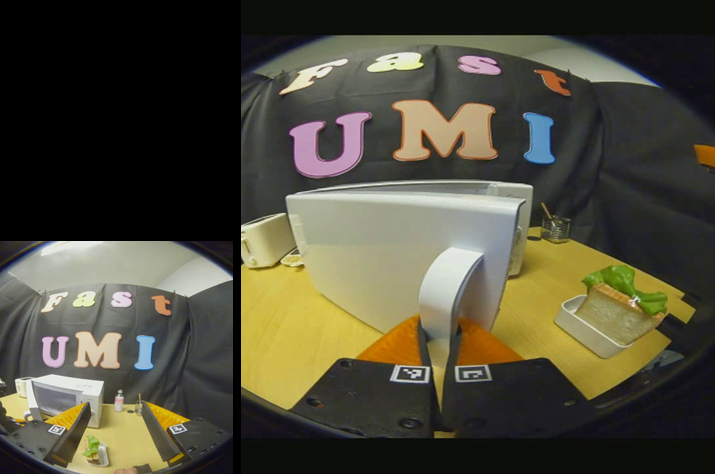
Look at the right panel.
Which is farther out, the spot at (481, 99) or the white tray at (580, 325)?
spot at (481, 99)

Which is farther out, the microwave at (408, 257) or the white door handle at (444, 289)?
microwave

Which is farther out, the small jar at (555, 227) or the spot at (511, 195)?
small jar at (555, 227)

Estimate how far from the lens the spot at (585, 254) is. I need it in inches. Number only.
24.3

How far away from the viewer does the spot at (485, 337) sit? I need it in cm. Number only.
10.9

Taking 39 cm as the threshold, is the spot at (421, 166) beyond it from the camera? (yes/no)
yes

